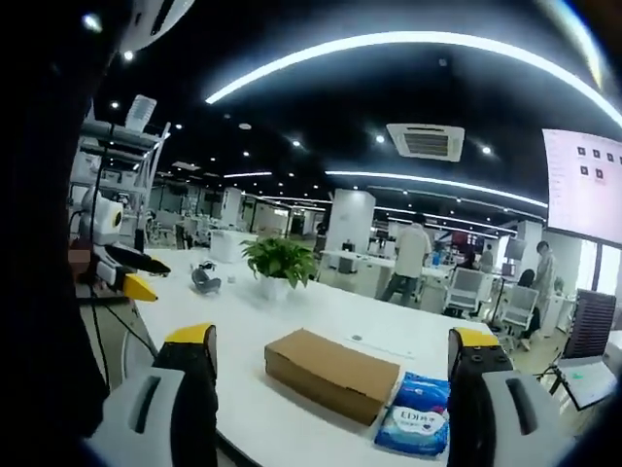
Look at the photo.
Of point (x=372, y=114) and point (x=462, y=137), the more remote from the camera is point (x=372, y=114).
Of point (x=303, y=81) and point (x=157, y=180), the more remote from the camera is point (x=157, y=180).
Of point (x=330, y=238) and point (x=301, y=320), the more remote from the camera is point (x=330, y=238).
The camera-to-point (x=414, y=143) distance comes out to 7.6 ft.
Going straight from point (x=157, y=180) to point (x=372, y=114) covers 23.6 ft.
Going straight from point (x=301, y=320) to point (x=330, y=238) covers 16.6 ft.
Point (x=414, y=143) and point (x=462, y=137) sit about 2.2 ft from each other.
